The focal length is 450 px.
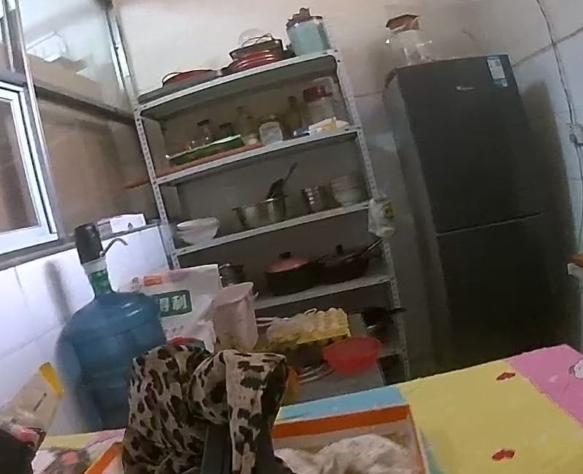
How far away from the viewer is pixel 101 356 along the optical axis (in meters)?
1.068

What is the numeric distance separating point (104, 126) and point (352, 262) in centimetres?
140.2

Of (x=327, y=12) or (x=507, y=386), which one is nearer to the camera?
(x=507, y=386)

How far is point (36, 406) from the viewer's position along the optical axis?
0.212 metres

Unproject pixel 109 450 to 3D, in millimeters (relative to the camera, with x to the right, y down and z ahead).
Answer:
(-182, 212, 387)

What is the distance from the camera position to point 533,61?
182.9 centimetres

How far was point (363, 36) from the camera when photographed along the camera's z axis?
232.9cm

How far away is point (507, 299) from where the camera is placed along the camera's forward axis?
1872mm

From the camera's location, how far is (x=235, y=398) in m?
0.109

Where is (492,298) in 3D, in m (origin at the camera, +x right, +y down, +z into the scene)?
(0.911, 0.243, 1.874)

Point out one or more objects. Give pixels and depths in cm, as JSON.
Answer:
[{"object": "leopard-print scrunchie", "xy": [202, 399], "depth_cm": 12.1}, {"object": "beige scrunchie", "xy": [359, 468], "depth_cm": 30.3}]

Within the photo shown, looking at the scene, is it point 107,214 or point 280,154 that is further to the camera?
point 280,154

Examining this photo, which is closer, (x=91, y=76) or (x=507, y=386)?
(x=507, y=386)

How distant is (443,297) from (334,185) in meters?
0.793

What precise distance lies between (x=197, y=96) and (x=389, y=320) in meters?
1.443

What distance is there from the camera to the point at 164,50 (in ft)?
7.799

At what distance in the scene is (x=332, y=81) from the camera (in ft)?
7.634

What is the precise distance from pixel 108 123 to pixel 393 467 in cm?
223.7
